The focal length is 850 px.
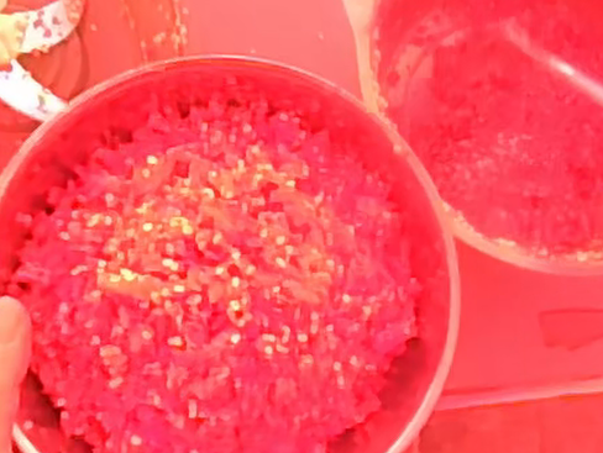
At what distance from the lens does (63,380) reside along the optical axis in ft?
1.10

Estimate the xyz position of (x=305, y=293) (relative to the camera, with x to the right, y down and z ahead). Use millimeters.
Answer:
(2, 25, 317)

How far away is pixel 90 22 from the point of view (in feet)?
1.71

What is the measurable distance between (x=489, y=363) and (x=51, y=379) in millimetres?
294

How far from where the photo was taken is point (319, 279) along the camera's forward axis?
0.33m

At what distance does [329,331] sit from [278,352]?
0.075 ft

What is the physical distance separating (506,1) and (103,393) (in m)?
0.36

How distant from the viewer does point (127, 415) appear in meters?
0.32

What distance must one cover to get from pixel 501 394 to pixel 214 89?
30.0cm

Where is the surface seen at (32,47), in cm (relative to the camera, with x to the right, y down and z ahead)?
(-14.6, -9.8, 48.4)

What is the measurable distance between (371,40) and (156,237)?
0.15 metres

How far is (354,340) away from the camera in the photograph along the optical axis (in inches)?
13.36

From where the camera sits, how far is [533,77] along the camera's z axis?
50.3 centimetres

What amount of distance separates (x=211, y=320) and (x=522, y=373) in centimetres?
29.6

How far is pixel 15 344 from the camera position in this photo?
0.29m

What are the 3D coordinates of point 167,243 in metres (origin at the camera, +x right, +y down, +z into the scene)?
(-0.048, 0.006, 0.311)

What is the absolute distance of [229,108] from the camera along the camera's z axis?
36.2 cm
